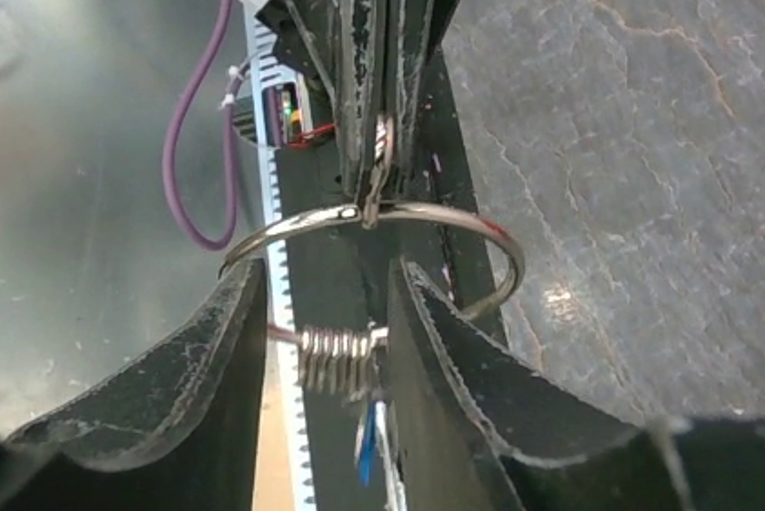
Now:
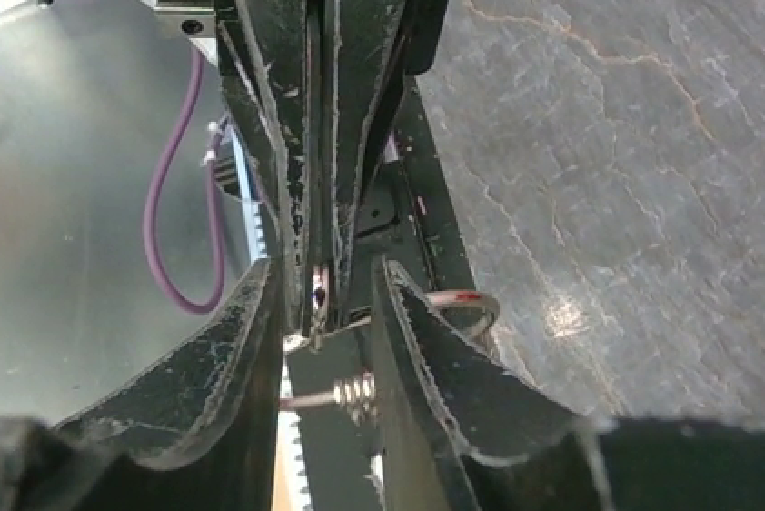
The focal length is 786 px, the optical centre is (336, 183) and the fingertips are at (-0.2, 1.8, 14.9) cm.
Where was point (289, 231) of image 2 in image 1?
[352, 83]
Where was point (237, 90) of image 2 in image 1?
out of view
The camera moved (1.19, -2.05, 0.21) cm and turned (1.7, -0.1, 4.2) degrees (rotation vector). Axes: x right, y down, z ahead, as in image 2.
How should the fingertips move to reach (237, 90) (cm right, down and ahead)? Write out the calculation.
Match in image 1: out of view, so can't triangulate
Depth by eye ≈ 20.6 cm
Right of the camera = (x - centre x) × depth / focal length = (237 - 336) × 20.6 / 786 = -2.6 cm
Down from the camera = (y - centre y) × depth / focal length = (90 - 183) × 20.6 / 786 = -2.4 cm
From the fingertips = (right, down, depth) - fingertips = (-2.6, -2.4, 20.6) - (-0.2, 1.8, 14.9) = (-2.4, -4.2, 5.7) cm
If I closed now, would that point be between the fingertips? no
